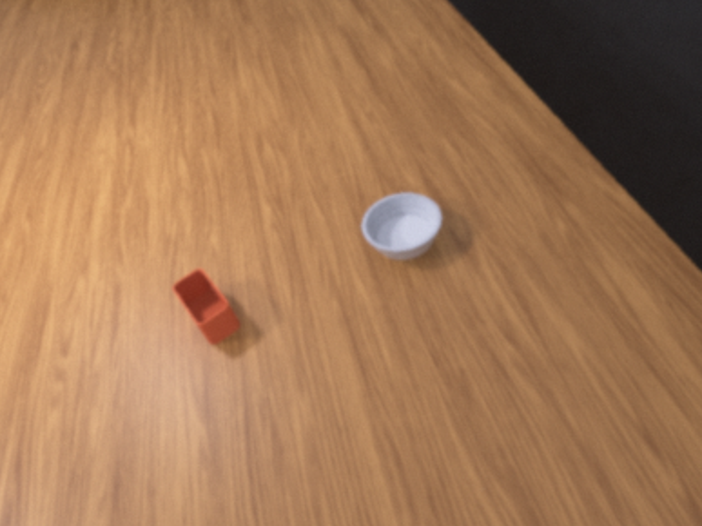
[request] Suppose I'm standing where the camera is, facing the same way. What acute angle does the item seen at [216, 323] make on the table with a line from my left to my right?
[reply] 53°.
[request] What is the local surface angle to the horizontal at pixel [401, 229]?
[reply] 0°.
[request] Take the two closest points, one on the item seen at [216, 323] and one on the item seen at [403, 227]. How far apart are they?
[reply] 14 cm.
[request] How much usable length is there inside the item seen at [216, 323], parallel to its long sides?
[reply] 6 cm.
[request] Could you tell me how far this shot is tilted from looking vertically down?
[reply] 42°.
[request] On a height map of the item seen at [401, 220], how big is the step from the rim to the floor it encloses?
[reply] 2 cm.
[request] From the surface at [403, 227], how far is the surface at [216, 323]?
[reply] 21 cm.
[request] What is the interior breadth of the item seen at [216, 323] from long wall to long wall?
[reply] 3 cm.
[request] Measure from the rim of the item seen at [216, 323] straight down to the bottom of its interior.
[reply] 3 cm.
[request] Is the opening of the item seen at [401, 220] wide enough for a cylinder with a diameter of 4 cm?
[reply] Yes.
